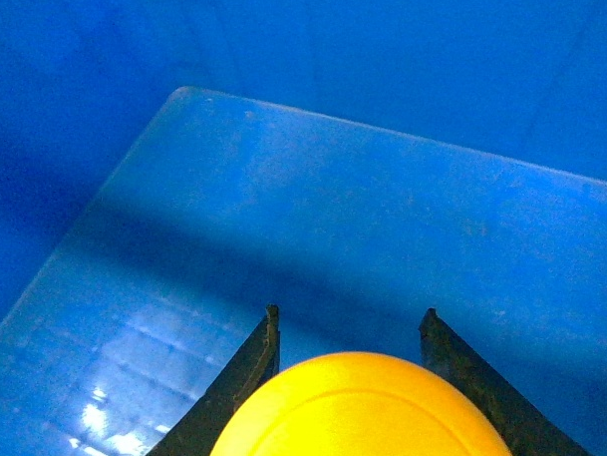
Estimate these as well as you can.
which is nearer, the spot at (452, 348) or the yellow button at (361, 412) the yellow button at (361, 412)
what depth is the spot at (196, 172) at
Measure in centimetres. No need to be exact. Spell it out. twenty-nine centimetres
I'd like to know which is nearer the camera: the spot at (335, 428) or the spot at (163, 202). the spot at (335, 428)
